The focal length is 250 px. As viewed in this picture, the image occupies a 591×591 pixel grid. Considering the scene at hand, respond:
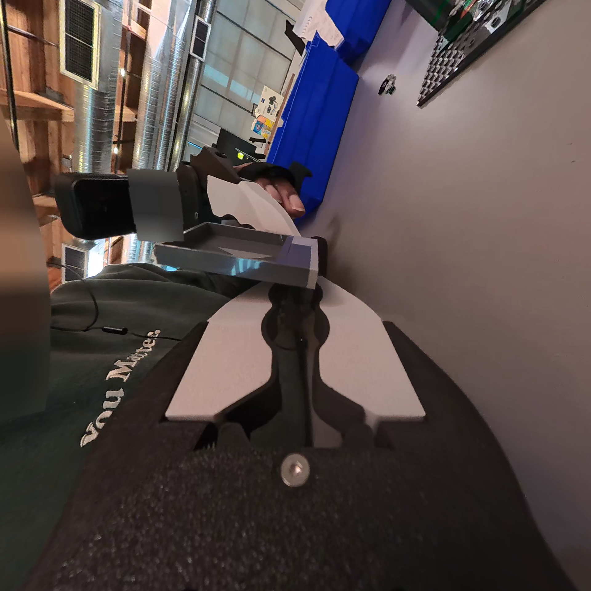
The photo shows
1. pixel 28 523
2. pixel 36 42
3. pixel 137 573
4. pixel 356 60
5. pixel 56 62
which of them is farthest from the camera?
pixel 56 62

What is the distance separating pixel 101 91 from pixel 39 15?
902 millimetres

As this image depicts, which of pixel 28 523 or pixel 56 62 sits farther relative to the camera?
pixel 56 62

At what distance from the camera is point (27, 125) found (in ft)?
9.212

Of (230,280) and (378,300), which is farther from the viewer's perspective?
(230,280)

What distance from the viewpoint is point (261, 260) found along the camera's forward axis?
94 mm

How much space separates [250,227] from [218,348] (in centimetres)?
10.4

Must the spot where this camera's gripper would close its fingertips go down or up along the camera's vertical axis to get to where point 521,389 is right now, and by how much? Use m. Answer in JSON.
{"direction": "down", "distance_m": 0.048}

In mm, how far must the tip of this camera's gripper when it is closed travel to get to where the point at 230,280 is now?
262

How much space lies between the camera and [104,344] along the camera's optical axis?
0.870ft

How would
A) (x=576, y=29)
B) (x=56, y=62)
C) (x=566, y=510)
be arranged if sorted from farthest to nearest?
(x=56, y=62)
(x=576, y=29)
(x=566, y=510)

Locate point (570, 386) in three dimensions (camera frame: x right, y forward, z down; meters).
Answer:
(0.101, 0.091, 0.033)

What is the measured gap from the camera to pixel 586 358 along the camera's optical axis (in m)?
0.090

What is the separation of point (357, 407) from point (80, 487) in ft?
0.204

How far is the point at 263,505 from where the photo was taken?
45 mm

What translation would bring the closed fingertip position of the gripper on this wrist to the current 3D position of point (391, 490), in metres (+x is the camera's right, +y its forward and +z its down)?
(0.018, -0.097, 0.045)

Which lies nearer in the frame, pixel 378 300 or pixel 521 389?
pixel 521 389

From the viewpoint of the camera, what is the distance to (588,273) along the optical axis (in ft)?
0.316

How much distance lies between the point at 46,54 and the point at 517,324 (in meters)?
4.849

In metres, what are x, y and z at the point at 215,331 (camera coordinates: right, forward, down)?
(-0.029, 0.090, 0.013)

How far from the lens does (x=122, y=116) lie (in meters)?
3.925

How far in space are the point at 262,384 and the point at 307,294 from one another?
0.173 ft

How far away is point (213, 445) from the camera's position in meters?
0.064

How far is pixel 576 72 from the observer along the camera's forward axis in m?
0.123

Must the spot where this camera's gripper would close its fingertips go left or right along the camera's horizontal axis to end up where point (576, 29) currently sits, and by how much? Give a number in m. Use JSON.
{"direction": "right", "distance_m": 0.147}

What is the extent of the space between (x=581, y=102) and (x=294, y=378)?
10.39 inches

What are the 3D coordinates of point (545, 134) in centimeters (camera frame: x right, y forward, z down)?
(12.9, 12.8, -8.3)
